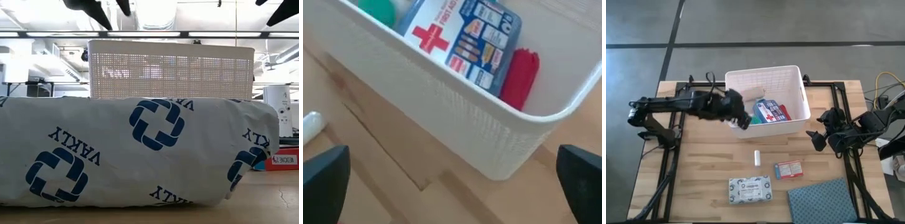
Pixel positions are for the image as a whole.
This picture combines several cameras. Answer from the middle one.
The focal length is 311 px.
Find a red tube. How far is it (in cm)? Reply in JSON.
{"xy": [520, 77], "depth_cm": 39.1}
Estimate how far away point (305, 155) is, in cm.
38.9
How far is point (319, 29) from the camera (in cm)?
33.7
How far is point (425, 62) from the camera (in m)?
0.191
